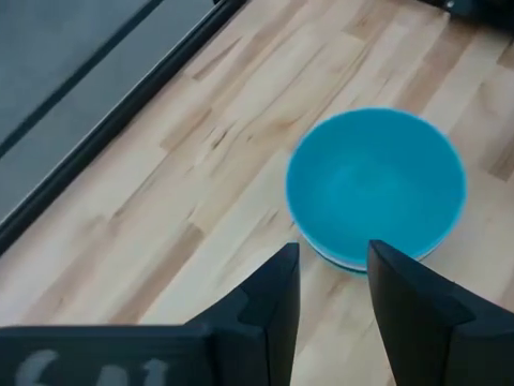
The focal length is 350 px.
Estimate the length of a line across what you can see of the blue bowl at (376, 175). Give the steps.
Actual size ≈ 15.2 cm
Edges: (288, 205), (462, 168)
Apparent size = √((462 - 288)² + (205 - 168)²) = 178 px
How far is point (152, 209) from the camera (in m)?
0.464
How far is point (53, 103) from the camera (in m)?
1.797
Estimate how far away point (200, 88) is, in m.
0.534
